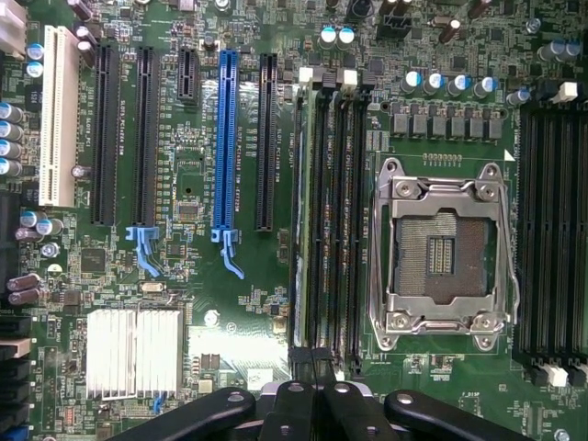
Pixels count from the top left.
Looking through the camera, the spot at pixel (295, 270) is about 193 mm away.
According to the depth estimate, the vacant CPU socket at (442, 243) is 196 mm from the camera.
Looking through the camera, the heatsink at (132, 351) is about 180 mm away.
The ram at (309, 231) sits 193 mm from the camera.
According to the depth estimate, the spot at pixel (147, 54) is 181 mm from the camera.
